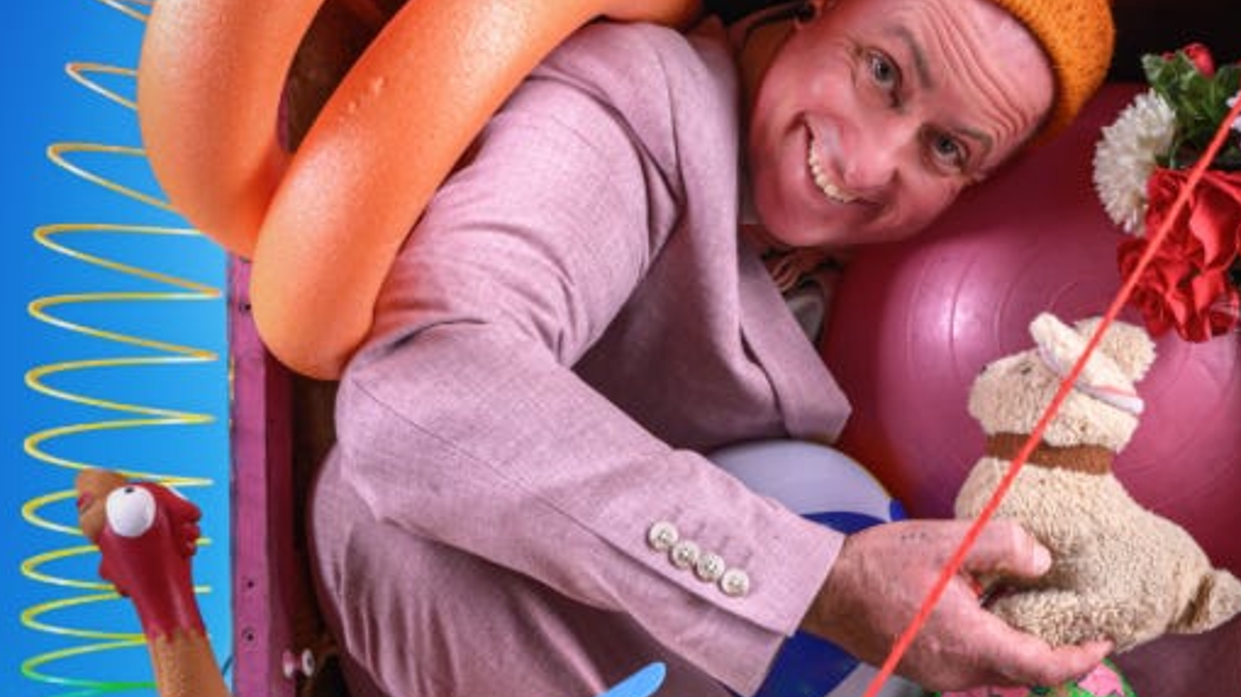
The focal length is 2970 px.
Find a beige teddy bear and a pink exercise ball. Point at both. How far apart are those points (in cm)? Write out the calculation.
Beige teddy bear: pixel (1088, 498), depth ≈ 197.7 cm
Pink exercise ball: pixel (1066, 264), depth ≈ 208.4 cm
Difference across the image ≈ 16.5 cm
Depth difference = 208.4 - 197.7 = 10.7 cm
Distance = √(difference across the image² + depth difference²) = √(16.5² + 10.7²) = 19.7 cm
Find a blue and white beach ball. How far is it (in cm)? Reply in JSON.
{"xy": [815, 661], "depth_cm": 203.7}
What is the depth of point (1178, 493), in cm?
206.7
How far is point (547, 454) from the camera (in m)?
1.851
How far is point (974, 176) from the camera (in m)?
2.103
